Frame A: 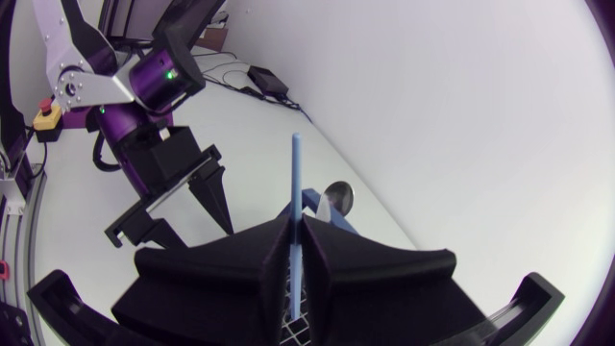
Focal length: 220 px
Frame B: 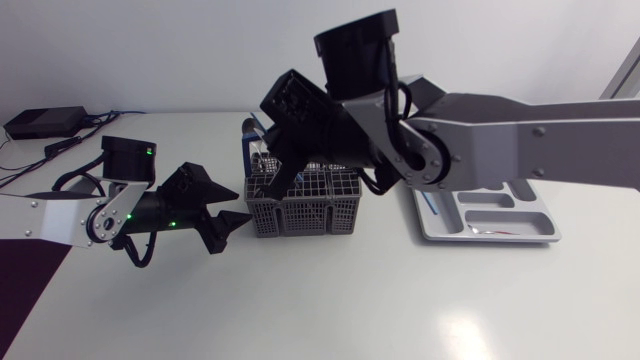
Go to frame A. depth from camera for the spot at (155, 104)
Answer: approx. 16.1 cm
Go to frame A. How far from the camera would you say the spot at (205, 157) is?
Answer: approx. 23.0 cm
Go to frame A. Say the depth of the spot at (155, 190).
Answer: approx. 16.5 cm
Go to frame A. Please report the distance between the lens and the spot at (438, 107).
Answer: approx. 51.8 cm
